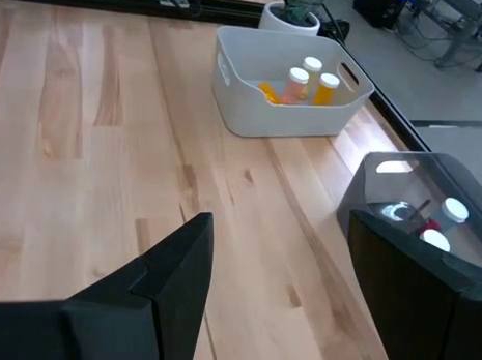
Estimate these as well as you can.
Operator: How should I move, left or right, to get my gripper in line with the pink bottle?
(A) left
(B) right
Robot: (B) right
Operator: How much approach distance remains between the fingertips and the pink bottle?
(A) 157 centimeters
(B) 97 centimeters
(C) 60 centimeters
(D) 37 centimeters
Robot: (D) 37 centimeters
